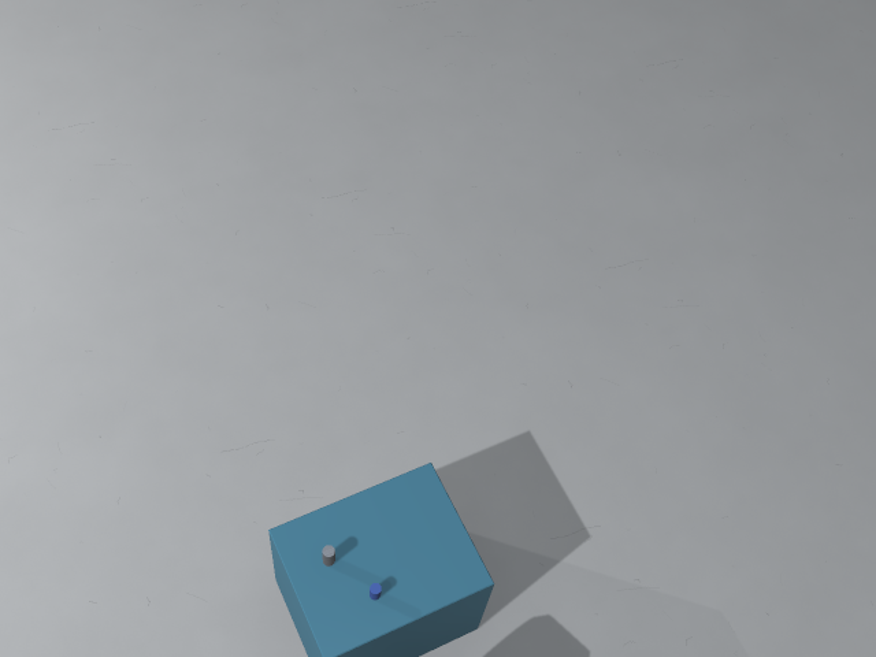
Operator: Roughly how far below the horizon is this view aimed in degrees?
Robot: 58°
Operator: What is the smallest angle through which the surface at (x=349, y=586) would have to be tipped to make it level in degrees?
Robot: 0°
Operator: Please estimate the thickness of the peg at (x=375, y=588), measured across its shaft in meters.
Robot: 0.005m
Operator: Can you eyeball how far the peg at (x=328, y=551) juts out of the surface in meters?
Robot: 0.013m
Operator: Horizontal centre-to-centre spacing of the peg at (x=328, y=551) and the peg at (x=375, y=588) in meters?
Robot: 0.028m
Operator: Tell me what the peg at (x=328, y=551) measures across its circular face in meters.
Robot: 0.006m
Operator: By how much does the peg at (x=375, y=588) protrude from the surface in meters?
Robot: 0.009m
